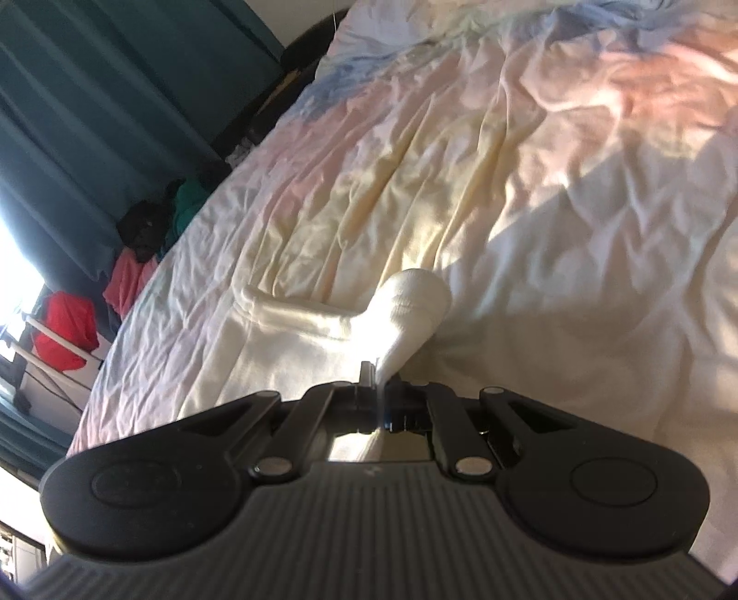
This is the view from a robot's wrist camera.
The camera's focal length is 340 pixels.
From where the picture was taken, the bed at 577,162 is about 7.6 inches away.
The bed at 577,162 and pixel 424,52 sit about 15.2 inches from each other.
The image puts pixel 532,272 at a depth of 6.9 inches.
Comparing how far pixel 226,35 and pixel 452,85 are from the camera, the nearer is pixel 452,85.
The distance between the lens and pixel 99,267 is 42.0 inches.
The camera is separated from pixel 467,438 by 2.6 inches.
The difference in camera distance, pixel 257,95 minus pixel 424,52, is 31.7 inches.
